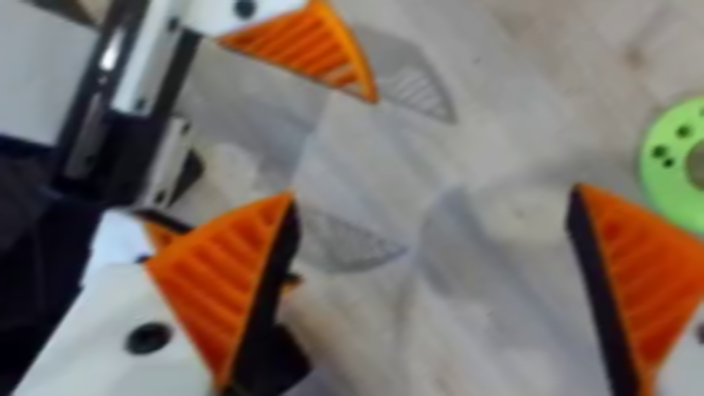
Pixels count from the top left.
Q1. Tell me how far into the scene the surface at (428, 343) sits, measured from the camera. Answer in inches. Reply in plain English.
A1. Close to 18 in.

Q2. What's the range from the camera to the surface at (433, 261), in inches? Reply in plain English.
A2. Approximately 17 in.

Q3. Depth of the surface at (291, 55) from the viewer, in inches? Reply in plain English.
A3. Approximately 11 in.

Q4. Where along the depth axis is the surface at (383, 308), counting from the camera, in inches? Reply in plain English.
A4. It's roughly 18 in from the lens.

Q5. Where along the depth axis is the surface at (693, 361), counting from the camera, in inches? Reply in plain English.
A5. 5 in.

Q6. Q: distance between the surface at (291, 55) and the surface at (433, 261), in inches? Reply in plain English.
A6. Just about 8 in.

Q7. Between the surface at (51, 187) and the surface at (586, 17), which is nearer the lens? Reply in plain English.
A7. The surface at (51, 187) is in front.

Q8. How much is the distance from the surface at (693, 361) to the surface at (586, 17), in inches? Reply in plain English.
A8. Looks like 13 in.

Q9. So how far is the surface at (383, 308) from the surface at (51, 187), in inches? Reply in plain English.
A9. Straight line: 10 in.

